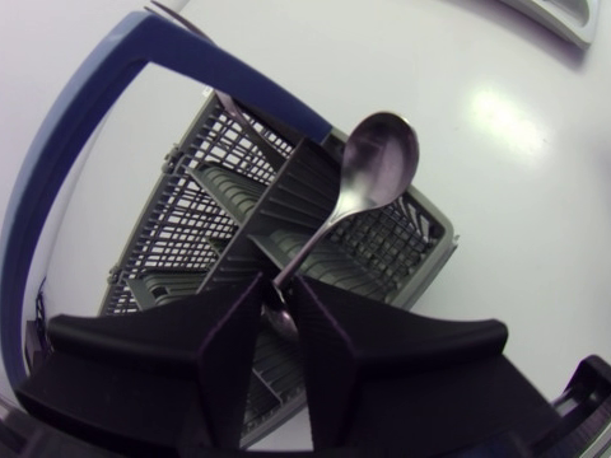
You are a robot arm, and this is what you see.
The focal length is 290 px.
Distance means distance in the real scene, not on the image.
### The point at (362, 178) and the point at (250, 411): distance?
They're about 153 mm apart.

### In the actual world, the point at (295, 370) is how far from the point at (284, 242)?
They're about 76 mm apart.

### distance from camera to the point at (295, 370)?
Roughly 152 mm from the viewpoint.

### Between the point at (365, 98) and the point at (275, 230), what's the distance?
Estimated: 163 mm.

### Work out how far the point at (250, 411) is from the camera's viewpoint.
I'd estimate 154 mm.

### Tell which is farther away: the point at (443, 363) or the point at (275, 230).
It's the point at (275, 230).

### How far back from the lens is the point at (365, 98)?
Looks like 235 mm.

### Find the depth of the point at (284, 242).
146 mm.

